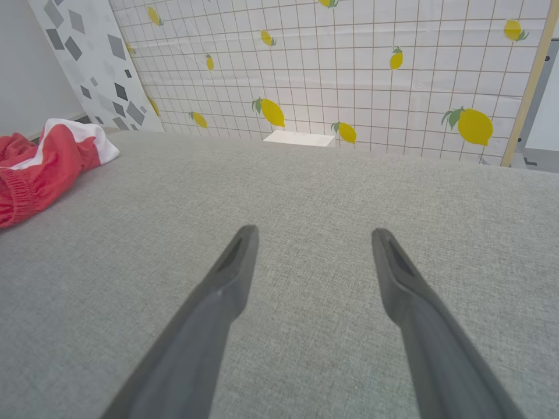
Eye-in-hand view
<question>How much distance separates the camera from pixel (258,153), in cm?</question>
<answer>around 36.5 cm</answer>
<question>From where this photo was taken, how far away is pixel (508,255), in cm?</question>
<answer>around 17.4 cm</answer>
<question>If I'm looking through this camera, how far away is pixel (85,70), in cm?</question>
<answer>around 128.9 cm</answer>
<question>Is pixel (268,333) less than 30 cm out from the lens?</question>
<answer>yes</answer>
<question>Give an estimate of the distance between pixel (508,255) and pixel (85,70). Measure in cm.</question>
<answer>around 161.5 cm</answer>
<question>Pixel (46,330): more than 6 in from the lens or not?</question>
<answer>yes</answer>
